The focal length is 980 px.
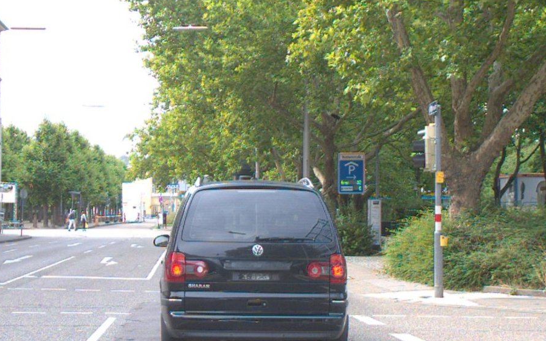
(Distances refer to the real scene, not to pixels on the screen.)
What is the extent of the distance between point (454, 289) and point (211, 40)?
21454 mm

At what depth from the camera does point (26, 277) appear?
74.6ft

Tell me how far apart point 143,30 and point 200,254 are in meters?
33.4

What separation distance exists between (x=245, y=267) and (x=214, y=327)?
1.84 feet

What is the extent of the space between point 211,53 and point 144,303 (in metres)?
23.4

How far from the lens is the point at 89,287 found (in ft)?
67.1

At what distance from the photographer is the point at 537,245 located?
19849 mm

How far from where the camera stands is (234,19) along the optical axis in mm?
34515

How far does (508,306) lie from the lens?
1710 cm

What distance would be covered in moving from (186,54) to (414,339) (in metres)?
34.0

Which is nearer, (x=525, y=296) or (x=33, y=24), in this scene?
(x=525, y=296)

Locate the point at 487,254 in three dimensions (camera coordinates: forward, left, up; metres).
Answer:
(19.89, -4.27, -1.60)

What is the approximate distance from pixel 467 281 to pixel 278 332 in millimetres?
12405

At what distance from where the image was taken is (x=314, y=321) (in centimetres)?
827

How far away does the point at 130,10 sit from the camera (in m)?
39.9

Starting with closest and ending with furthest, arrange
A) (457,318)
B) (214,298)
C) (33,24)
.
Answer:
(214,298), (457,318), (33,24)

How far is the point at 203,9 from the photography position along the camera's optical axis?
40702mm

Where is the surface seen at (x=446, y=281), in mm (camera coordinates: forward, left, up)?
(20299, -3539, -2174)

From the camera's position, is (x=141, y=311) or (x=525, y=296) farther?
(x=525, y=296)

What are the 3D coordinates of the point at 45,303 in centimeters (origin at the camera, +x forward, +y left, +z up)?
(1636, 383, -214)

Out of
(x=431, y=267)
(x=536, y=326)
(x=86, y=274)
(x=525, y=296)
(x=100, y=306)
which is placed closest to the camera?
(x=536, y=326)

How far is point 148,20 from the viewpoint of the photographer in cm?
4003

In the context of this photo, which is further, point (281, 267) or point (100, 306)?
point (100, 306)
